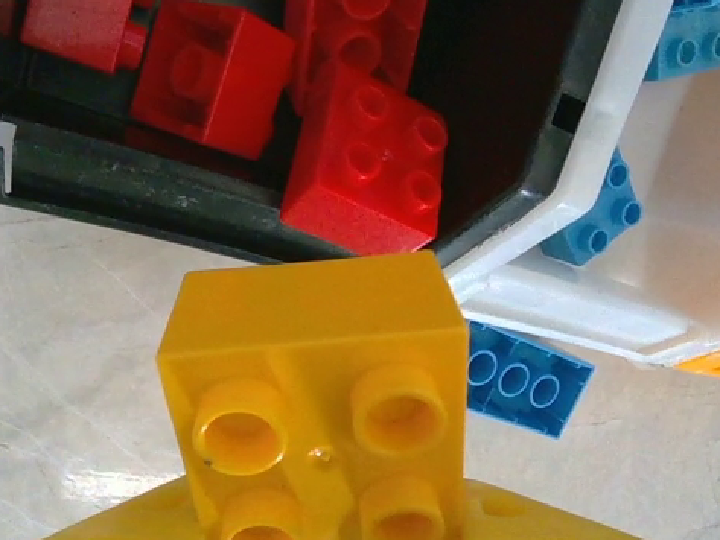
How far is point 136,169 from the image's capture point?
12.8 cm

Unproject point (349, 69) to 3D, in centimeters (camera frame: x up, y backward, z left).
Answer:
(4.8, -14.5, 0.3)

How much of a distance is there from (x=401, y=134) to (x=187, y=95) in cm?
5.4

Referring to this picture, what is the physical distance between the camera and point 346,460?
0.230 feet

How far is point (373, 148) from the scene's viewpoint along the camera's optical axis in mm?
138

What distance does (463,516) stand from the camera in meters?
0.075

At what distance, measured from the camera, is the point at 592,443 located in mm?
272

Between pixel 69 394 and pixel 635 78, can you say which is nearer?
pixel 635 78

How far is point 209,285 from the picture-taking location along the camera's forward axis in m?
0.075

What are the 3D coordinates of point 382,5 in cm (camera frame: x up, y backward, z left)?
(6.8, -15.4, -0.6)

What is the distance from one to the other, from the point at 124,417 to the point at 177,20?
0.392ft

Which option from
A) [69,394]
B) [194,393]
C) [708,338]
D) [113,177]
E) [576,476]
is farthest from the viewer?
[576,476]

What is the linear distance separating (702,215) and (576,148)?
0.125 m

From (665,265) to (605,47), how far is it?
0.136 meters

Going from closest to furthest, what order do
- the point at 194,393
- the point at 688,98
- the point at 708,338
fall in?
the point at 194,393 → the point at 708,338 → the point at 688,98

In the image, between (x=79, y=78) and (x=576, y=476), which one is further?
(x=576, y=476)

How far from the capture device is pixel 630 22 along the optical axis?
129mm

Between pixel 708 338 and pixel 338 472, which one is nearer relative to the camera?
pixel 338 472

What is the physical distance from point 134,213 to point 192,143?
0.077 feet

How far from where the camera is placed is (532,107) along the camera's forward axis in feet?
0.444

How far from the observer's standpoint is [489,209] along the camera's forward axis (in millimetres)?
140

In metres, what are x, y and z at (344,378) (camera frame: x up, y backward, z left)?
(-0.012, -0.065, 0.002)

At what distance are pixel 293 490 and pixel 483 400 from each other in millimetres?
154
